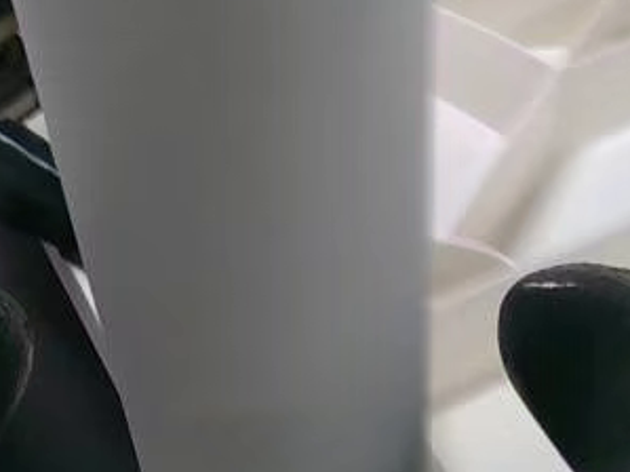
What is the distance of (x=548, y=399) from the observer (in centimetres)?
9.5

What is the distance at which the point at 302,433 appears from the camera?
8.7 cm

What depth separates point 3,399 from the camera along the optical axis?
8.7 cm

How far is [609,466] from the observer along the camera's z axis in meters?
0.09

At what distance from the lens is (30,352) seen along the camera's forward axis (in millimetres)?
85

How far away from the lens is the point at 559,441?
0.10m

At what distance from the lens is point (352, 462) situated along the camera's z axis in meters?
0.09
